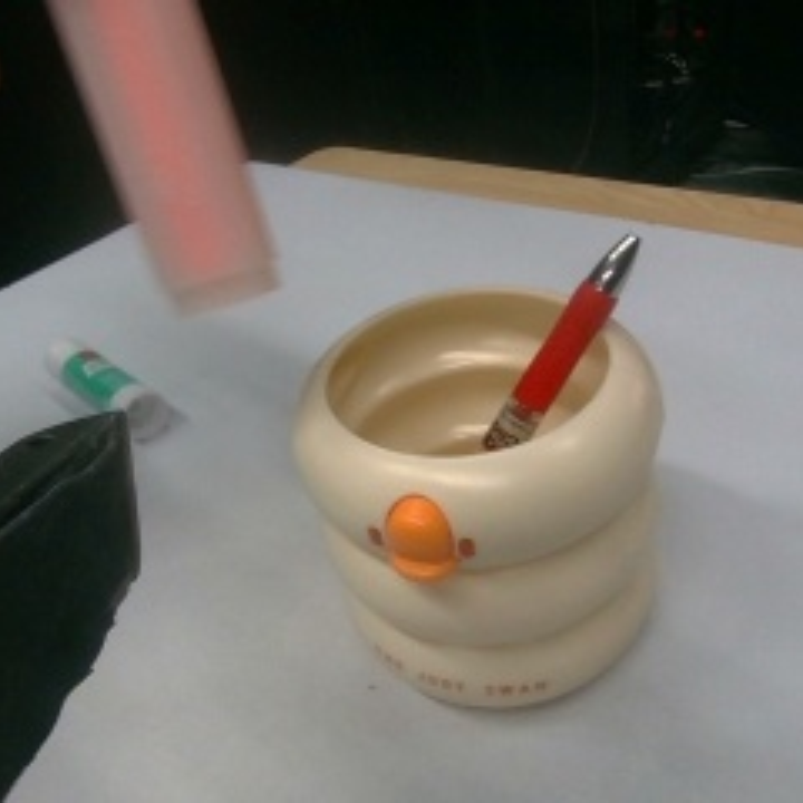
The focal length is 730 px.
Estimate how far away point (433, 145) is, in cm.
174.2
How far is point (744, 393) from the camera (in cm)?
31.6
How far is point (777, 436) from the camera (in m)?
0.292
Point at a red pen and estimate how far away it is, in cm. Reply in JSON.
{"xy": [587, 309], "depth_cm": 19.3}
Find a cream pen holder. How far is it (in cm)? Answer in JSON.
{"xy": [490, 543], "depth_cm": 16.9}
